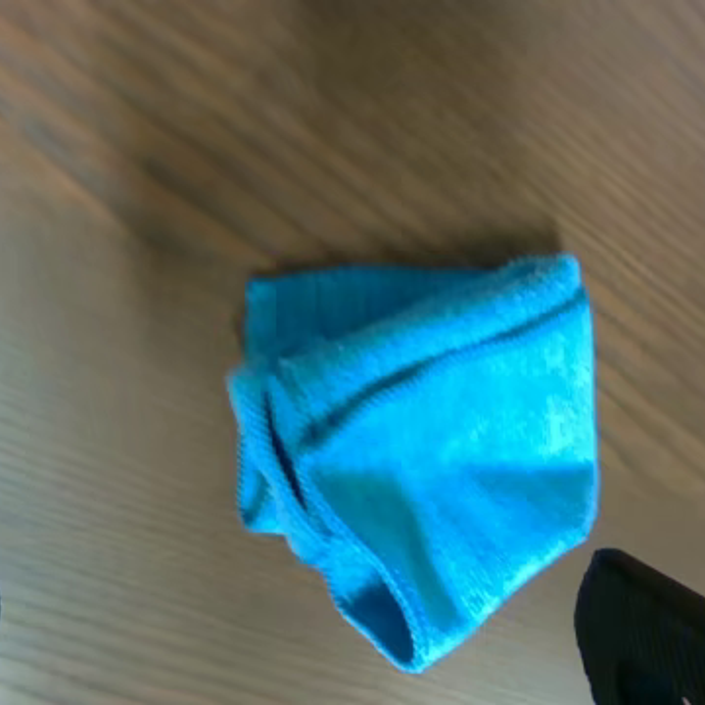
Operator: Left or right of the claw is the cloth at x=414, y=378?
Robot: right
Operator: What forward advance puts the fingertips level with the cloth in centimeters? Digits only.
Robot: 11.5
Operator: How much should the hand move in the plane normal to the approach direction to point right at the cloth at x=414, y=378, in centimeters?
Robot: 4.4 to the right, 2.8 down
